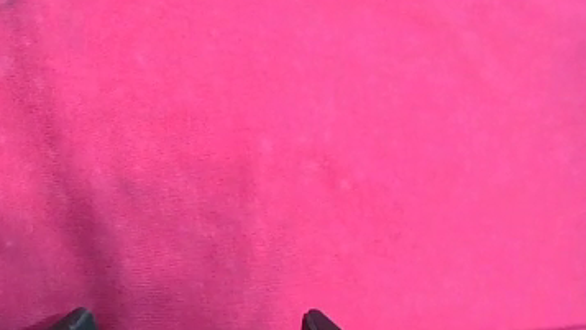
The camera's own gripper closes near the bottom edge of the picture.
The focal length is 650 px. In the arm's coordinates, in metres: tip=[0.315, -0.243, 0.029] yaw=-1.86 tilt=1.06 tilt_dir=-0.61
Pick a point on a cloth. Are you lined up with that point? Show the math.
Cloth: pixel (184, 174)
Going straight down, the gripper lands at: (174, 326)
Offset right in the image: about 0.003 m
Offset up in the image: about 0.038 m
Image right, in the arm's axes = (cos(yaw), sin(yaw)) = (cos(-1.86), sin(-1.86)) = (-0.285, -0.958)
Image up, in the arm's axes = (-sin(yaw), cos(yaw)) = (0.958, -0.285)
Move = offset right * image right + offset up * image up = 0.003 * (-0.285, -0.958) + 0.038 * (0.958, -0.285) = (0.036, -0.014) m
New position = tip + move = (0.315, -0.243) + (0.036, -0.014) = (0.351, -0.257) m
Distance to move = sqrt(0.036^2 + (-0.014)^2) = 0.039 m
Lined up (within 0.02 m)? 0.039 >= 0.02, so no
